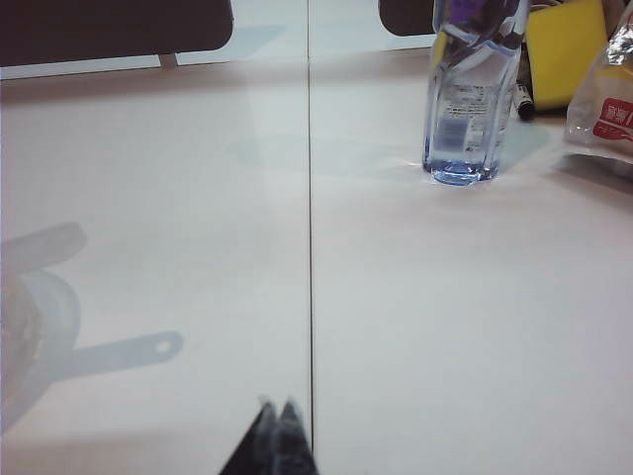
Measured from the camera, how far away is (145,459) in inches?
7.99

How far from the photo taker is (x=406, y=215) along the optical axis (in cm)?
33.7

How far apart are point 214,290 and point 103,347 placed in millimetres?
69

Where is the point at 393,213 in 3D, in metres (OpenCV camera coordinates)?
(0.054, -0.017, 0.340)

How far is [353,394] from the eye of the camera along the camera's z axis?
22.2cm

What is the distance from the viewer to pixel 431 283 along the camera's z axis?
10.96 inches

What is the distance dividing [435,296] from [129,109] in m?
0.440

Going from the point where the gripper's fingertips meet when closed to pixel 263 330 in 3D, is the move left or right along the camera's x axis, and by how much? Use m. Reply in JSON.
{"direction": "left", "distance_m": 0.025}

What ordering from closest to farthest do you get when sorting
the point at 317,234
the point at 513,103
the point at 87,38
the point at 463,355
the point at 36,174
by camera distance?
the point at 463,355 < the point at 317,234 < the point at 36,174 < the point at 513,103 < the point at 87,38

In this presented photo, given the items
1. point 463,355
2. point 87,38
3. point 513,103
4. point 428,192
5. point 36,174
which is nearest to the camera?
point 463,355

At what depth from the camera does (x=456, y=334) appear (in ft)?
0.808

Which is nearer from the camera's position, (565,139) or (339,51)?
(565,139)

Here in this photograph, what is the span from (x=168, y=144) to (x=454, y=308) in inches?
12.99

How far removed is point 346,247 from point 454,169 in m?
0.120

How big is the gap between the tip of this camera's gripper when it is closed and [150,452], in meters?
0.144

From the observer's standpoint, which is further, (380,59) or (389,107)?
(380,59)

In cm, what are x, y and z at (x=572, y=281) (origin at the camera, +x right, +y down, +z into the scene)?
(15.0, 2.7, 27.2)

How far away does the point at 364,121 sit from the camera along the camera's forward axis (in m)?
0.471

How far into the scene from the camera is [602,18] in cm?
42.3

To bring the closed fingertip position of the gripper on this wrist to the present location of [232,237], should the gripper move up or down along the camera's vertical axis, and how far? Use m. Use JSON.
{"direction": "up", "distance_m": 0.037}

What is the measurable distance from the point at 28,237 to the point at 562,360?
0.370m

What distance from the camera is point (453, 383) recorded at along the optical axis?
22.3 cm

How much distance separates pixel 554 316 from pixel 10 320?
1.047 ft

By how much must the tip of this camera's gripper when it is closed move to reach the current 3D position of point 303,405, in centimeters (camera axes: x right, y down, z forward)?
(0.0, 4.5, 12.3)

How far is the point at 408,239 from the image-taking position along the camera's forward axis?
0.313 meters

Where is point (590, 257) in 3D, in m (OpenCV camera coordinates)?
(0.171, 0.014, 0.288)
